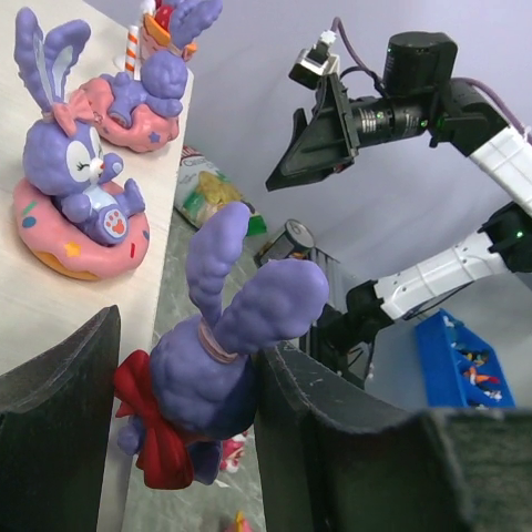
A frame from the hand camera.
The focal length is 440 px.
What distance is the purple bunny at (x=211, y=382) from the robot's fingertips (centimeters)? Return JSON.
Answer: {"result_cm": 4}
